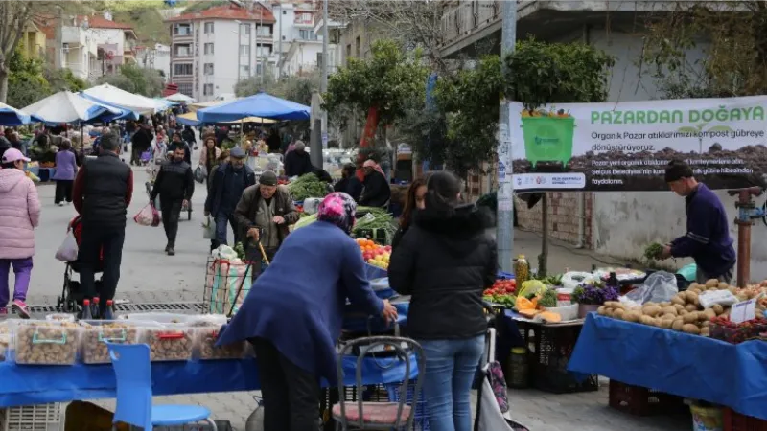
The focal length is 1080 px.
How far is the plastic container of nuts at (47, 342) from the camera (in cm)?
631.6
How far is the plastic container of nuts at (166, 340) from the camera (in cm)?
652.0
